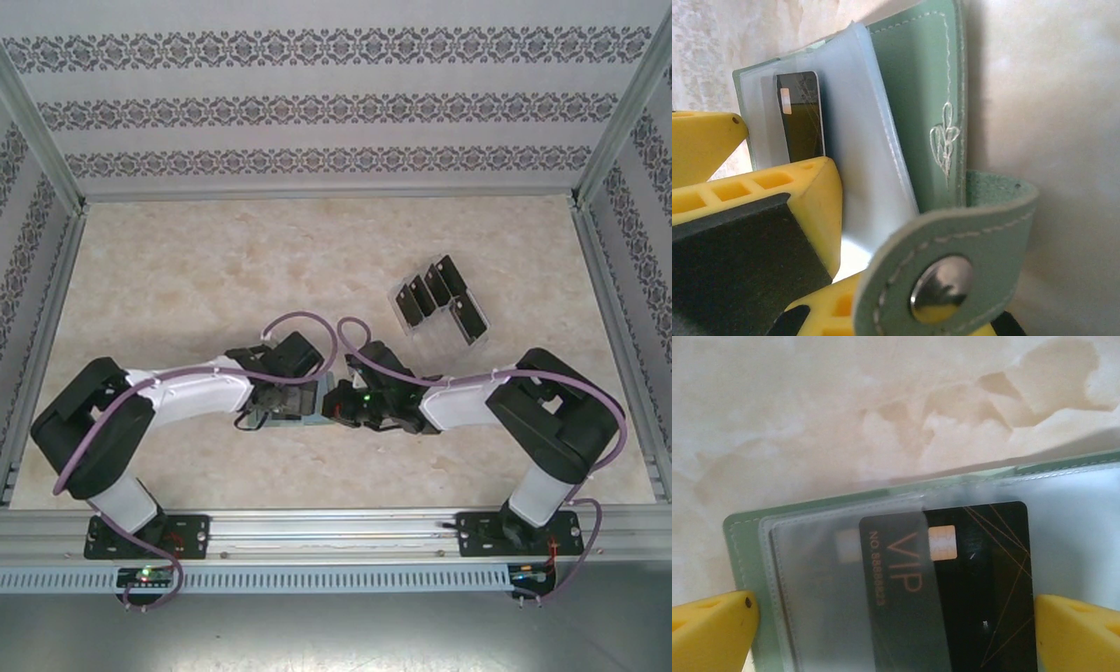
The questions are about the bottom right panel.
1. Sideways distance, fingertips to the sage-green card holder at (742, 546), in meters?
0.052 meters left
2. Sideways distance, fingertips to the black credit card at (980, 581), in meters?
0.028 meters right
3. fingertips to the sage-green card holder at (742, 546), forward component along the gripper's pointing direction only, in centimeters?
about 0.9 centimeters
